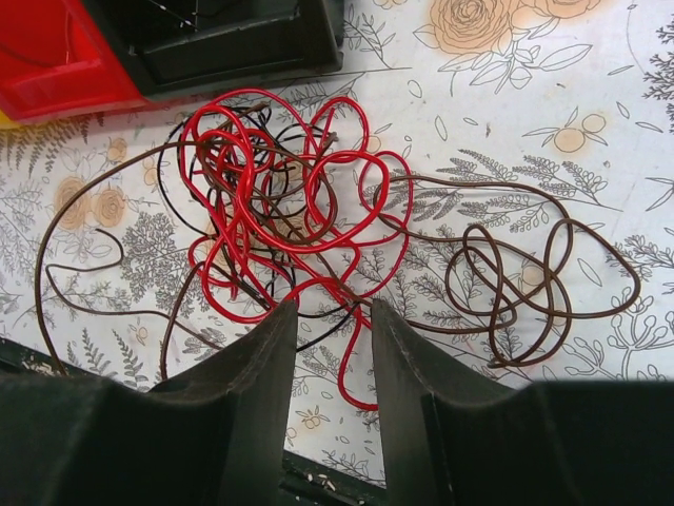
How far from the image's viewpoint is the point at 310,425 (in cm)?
21.9

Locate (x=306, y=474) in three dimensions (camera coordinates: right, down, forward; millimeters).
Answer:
(-17, 118, 223)

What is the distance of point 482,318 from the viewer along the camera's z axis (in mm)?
187

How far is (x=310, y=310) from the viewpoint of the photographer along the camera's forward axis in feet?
0.724

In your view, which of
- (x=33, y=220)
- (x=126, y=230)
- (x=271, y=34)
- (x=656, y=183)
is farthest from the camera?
(x=33, y=220)

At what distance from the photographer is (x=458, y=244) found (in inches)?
7.57

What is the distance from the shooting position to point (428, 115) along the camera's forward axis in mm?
200

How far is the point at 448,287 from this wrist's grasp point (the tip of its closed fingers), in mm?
69

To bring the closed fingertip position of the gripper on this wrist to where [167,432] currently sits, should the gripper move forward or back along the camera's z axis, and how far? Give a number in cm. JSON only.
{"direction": "back", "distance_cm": 10.4}

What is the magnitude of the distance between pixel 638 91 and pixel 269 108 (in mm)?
177

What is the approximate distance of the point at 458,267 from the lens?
0.192 metres

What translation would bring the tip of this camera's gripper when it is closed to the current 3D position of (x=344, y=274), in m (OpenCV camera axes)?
(0.005, -0.011, 0.061)

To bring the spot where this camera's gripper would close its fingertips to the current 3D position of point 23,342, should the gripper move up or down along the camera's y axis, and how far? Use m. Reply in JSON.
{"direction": "down", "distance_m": 0.046}

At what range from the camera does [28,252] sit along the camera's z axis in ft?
1.040

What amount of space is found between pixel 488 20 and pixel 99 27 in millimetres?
191

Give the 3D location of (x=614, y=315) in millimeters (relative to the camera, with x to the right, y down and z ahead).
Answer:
(113, 24, 167)

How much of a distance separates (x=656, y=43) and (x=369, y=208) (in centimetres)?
13.5

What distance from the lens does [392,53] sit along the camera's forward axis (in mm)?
208

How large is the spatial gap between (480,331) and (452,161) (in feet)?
0.261

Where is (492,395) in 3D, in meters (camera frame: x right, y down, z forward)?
(0.026, 0.023, 0.068)

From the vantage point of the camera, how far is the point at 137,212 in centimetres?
27.3

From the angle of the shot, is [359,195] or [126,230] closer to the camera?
[359,195]

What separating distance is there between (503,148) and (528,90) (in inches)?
1.07

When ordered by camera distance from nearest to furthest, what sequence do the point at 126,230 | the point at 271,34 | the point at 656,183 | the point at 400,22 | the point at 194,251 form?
the point at 656,183
the point at 271,34
the point at 400,22
the point at 194,251
the point at 126,230

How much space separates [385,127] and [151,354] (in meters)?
0.200

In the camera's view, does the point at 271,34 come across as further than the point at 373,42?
No

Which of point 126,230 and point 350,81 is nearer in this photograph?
point 350,81
